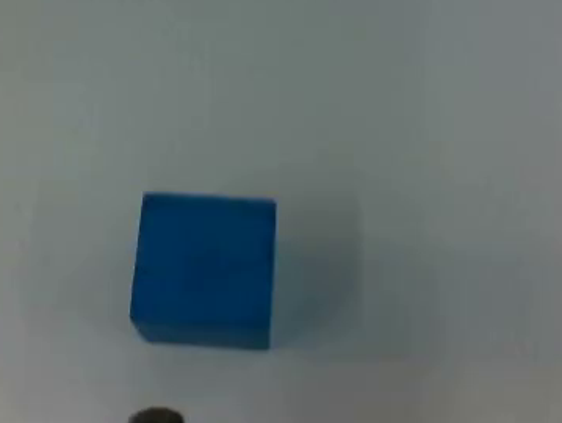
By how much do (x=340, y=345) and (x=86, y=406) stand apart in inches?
4.07

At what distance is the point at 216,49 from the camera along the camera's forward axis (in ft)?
1.415

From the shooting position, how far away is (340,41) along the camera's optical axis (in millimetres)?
433

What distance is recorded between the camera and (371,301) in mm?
389

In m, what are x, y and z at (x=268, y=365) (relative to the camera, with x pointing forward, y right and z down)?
(0.379, -0.005, 0.061)

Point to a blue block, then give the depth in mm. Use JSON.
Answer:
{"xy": [205, 270], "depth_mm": 340}

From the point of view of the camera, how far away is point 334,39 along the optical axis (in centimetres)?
43.3

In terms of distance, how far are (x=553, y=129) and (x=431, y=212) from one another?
6.6cm

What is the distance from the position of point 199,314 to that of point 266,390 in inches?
2.27

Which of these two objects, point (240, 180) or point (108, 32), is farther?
point (108, 32)

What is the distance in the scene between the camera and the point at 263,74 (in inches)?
16.80

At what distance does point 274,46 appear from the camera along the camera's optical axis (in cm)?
43.2

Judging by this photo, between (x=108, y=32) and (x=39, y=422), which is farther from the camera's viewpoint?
(x=108, y=32)

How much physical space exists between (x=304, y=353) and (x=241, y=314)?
0.055m

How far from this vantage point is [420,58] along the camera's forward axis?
43.0 cm

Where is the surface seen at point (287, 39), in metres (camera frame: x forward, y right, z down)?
(0.433, 0.003, -0.078)

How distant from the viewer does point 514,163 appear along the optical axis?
1.349ft
